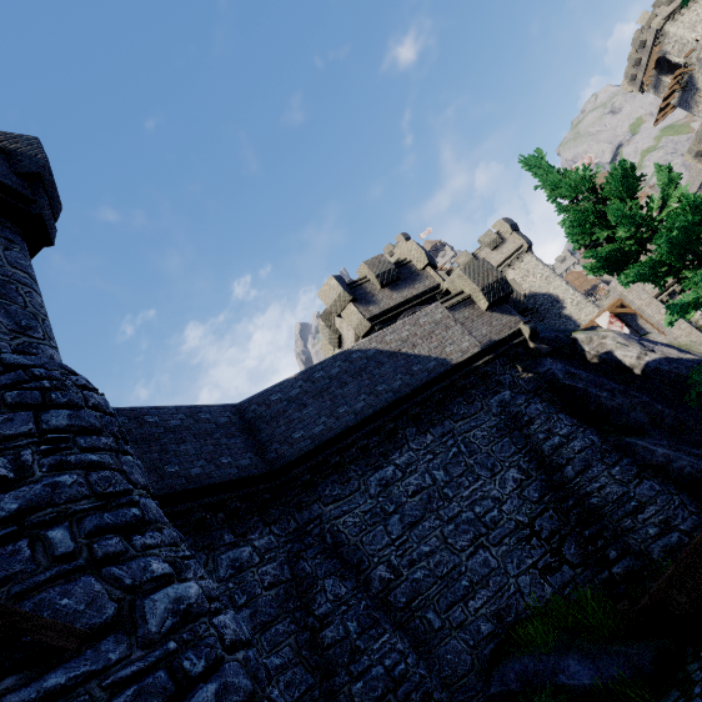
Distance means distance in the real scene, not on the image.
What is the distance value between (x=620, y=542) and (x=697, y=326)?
23.2m

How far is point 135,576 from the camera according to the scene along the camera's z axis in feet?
14.5

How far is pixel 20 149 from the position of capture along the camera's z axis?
32.6ft

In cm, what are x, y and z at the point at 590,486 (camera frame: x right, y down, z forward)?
(676, 384, 1117)

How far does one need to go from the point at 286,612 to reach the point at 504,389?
951 cm

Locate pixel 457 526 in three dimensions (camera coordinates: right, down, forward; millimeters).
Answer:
(3043, 4997, 11217)

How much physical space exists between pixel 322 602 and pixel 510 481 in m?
6.42

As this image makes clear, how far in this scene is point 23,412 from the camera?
17.7ft

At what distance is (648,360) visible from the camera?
43.3ft

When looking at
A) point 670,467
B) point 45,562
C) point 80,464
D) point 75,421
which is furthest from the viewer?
point 670,467

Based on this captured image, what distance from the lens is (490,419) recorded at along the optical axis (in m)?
13.1

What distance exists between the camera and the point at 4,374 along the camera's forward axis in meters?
5.84

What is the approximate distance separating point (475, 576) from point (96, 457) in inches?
379

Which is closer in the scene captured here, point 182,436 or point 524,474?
point 182,436

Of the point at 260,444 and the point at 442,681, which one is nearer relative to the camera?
the point at 442,681

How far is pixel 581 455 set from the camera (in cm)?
1156

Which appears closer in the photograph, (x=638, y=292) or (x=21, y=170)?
(x=21, y=170)

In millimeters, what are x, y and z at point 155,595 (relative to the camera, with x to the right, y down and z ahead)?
(-2141, 2686, 4334)

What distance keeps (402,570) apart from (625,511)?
20.1ft

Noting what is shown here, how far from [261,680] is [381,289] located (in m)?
18.3

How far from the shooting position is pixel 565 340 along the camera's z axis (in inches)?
636

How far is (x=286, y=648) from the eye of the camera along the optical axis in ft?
27.8

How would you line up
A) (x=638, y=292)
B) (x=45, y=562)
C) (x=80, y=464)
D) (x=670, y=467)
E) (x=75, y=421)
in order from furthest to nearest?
(x=638, y=292)
(x=670, y=467)
(x=75, y=421)
(x=80, y=464)
(x=45, y=562)
